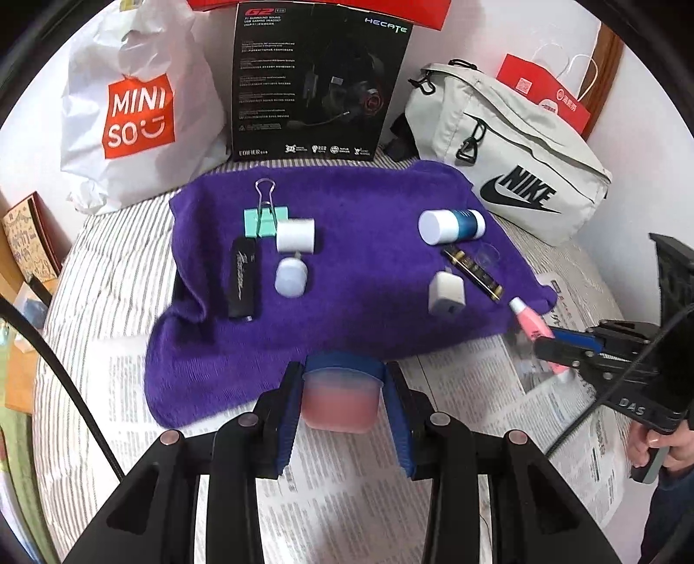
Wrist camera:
larger camera distance the purple towel located at (369, 277) or the black stick located at (243, 277): The purple towel
the blue lid located at (344, 364) observed depth: 0.11 meters
measured depth of the spot at pixel (260, 472): 0.06 meters
the striped mattress located at (116, 277) camera depth: 0.19 meters
depth of the spot at pixel (349, 164): 0.36 meters
depth separation the spot at pixel (306, 417) to the spot at pixel (452, 221): 0.14 meters
the spot at pixel (299, 340) depth estimate: 0.19 meters
lens-to-spot at pixel (315, 411) distance: 0.10 meters
